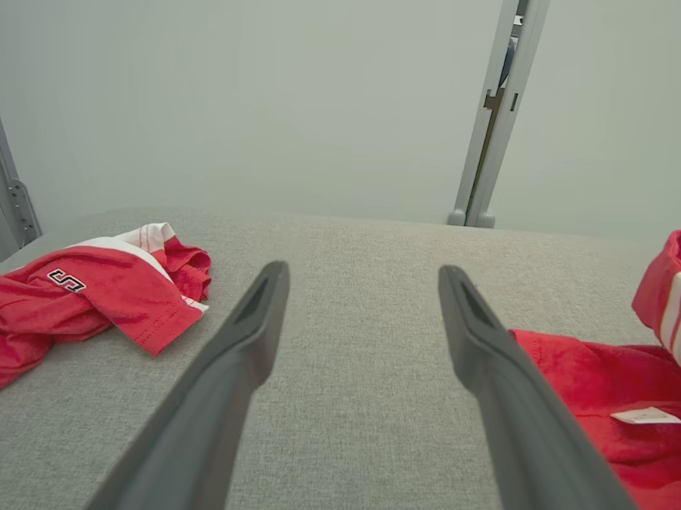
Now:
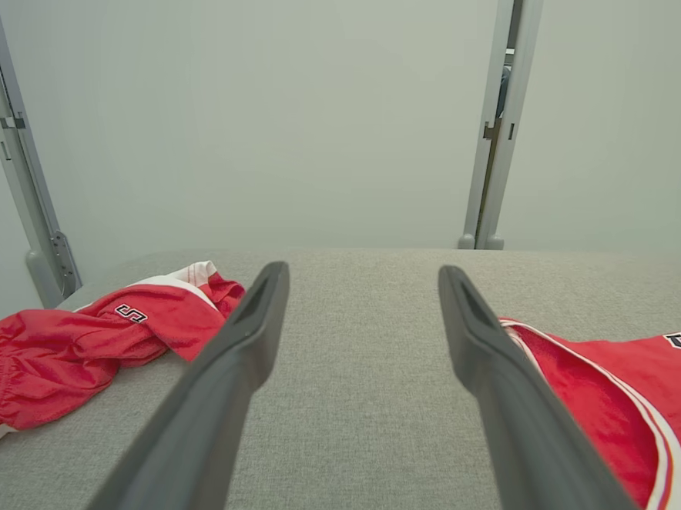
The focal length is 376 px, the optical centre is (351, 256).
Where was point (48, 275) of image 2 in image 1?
[3, 228]
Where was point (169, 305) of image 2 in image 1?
[113, 272]
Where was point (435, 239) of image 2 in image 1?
[424, 211]
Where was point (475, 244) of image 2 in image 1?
[465, 220]
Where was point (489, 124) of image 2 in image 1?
[491, 92]
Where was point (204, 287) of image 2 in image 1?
[158, 253]
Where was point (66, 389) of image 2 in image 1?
out of view
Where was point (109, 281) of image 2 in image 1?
[58, 239]
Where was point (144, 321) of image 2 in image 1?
[81, 290]
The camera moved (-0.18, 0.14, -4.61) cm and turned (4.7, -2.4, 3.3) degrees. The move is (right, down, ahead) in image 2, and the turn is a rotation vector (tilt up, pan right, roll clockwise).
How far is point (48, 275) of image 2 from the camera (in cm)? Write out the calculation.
Same point in image 1: (3, 228)
Lens distortion: too large to triangulate
Depth ≈ 77.8 cm
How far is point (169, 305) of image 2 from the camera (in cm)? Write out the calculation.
Same point in image 1: (113, 272)
Lens distortion: small
Corrected for the turn = (113, 272) rotated by (-4.7, 2.4, -3.3) degrees = (135, 315)
Disparity in x = 135 − 169 = -34 px
Pixels from centre = 135 − 351 = -216 px
Depth = (focal length × move right − pixels from centre × move ahead) / disparity = (376 × (-0.18) − (-216) × (-4.61)) / (-34) = (-67.68 − 995.76) / (-34) = -1063.44 / (-34) = 31.3 cm
